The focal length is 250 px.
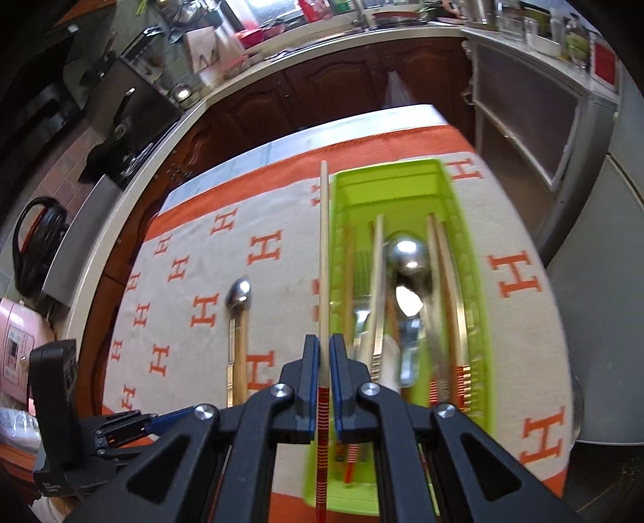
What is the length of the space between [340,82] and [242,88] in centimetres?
38.8

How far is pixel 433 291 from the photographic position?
0.622 feet

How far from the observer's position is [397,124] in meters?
0.345

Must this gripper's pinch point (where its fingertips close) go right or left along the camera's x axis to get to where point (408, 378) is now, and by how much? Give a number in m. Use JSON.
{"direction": "right", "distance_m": 0.062}

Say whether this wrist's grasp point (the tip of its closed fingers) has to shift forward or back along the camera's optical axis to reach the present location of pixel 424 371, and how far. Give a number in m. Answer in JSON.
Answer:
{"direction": "forward", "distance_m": 0.039}

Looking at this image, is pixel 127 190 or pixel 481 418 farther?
pixel 127 190

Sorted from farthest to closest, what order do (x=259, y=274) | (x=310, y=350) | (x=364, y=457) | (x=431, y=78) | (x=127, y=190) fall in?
(x=431, y=78), (x=127, y=190), (x=259, y=274), (x=364, y=457), (x=310, y=350)

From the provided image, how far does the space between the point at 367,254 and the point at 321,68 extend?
2.880 ft

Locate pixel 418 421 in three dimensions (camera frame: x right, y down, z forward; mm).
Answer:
(30, 46, 64)

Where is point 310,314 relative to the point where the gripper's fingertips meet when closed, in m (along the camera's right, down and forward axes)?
(-0.013, -0.001, 0.102)

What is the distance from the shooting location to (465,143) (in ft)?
0.891

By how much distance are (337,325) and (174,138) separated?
2.676 ft

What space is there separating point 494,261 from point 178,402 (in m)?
0.377

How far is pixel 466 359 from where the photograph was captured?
15.6cm

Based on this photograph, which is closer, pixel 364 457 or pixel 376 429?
pixel 376 429

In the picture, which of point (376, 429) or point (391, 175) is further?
point (391, 175)

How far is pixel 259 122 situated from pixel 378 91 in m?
0.510

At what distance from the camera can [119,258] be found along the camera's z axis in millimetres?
448

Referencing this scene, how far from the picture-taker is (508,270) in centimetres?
17.9

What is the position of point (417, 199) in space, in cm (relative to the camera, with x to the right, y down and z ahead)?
(10.5, -8.6, 24.8)

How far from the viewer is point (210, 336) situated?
0.860 feet

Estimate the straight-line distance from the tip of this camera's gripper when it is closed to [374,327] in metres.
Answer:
0.069

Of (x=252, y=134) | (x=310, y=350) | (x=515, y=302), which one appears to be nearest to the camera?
(x=310, y=350)

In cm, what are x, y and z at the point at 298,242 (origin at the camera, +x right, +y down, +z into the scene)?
(-2.8, -4.0, 28.0)

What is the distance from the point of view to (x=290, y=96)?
2.556ft

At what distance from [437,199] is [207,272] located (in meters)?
0.307

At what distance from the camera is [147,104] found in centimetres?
61.3
